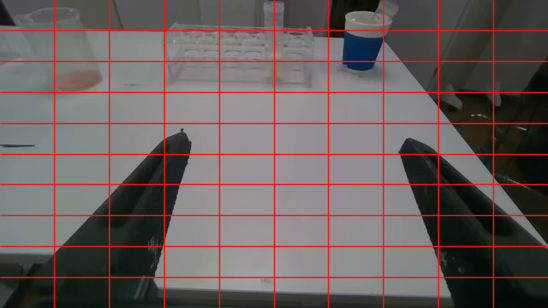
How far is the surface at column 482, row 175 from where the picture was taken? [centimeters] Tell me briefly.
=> Its depth is about 32.0 cm.
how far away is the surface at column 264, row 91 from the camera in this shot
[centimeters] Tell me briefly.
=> 45.3 cm or so.
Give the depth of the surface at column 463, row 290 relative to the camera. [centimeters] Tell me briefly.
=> Somewhere near 7.9 cm.
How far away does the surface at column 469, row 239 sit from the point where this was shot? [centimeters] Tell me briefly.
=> Looks like 7.7 cm.
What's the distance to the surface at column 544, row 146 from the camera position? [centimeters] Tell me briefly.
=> Depth: 118.9 cm.
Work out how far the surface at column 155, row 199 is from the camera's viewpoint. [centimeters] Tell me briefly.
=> Approximately 9.0 cm.
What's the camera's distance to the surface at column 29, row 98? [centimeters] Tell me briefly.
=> Close to 42.0 cm.
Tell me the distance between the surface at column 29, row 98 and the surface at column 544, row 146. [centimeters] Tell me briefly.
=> 173.0 cm or so.
